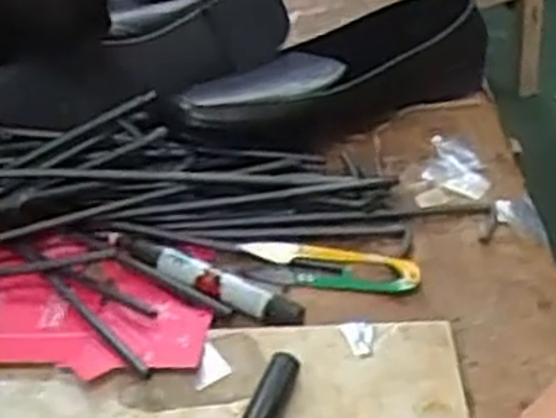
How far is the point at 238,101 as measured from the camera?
597 mm

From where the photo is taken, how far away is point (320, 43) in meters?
0.679

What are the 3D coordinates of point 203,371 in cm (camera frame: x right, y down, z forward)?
(-3.8, 8.2, 49.0)

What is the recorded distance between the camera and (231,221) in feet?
1.895

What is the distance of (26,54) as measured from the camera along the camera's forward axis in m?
0.602

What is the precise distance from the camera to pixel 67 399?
0.481 m

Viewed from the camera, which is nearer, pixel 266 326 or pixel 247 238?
pixel 266 326

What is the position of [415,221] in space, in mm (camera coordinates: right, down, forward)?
(81, 7, 574)

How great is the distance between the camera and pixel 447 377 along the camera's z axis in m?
0.483

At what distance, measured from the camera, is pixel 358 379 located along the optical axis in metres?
0.484

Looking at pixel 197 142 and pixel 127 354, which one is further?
pixel 197 142

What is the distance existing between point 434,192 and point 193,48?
0.620ft

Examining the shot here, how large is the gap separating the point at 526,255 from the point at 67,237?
0.879 feet

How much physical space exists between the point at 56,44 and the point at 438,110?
0.873 ft

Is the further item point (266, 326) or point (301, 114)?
point (301, 114)

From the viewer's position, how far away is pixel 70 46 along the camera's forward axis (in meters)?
0.602

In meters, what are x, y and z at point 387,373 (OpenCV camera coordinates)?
(0.054, 0.081, 0.485)

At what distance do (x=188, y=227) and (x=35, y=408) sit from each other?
14.6 cm

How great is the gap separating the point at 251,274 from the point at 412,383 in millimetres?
117

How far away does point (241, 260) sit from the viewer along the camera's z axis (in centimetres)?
55.6

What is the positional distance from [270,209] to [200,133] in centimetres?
6.5
